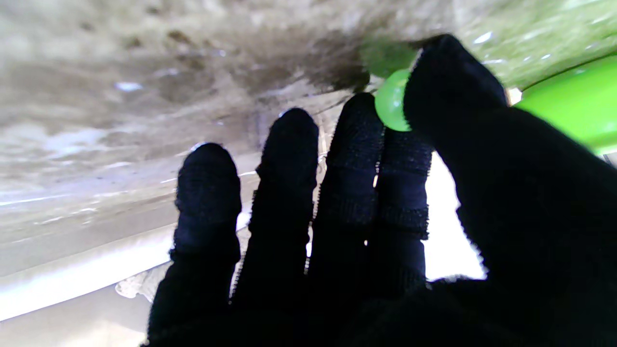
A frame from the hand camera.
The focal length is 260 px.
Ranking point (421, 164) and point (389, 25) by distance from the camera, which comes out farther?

Point (421, 164)

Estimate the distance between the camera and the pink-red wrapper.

I can't answer that: there isn't a pink-red wrapper in the photo.

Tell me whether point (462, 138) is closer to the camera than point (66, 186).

Yes

